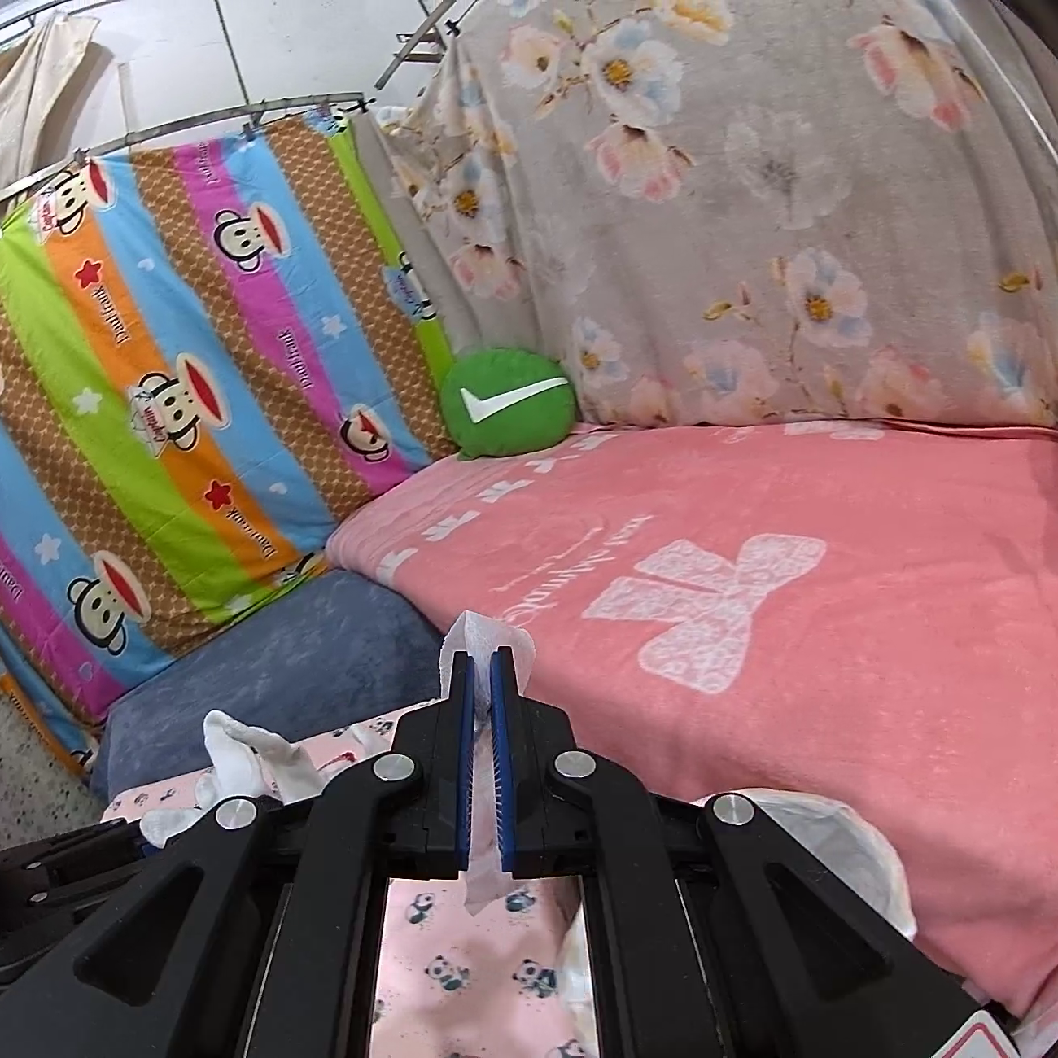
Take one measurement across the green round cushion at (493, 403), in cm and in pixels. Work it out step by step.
Real size ≈ 34.8 cm
Edge pixels: (442, 409), (574, 394)
Size in pixels = √((574 − 442)² + (409 − 394)²) = 133 px
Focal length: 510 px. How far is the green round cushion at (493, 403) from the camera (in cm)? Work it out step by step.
Distance from the camera = focal length × real size ÷ size in pixels = 510 × 34.8 ÷ 133 = 133.4 cm
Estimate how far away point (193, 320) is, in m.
0.86
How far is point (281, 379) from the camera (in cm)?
101.8
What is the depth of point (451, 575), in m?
0.79
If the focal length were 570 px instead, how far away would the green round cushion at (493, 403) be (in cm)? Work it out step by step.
Distance from the camera = focal length × real size ÷ size in pixels = 570 × 34.8 ÷ 133 = 149.1 cm
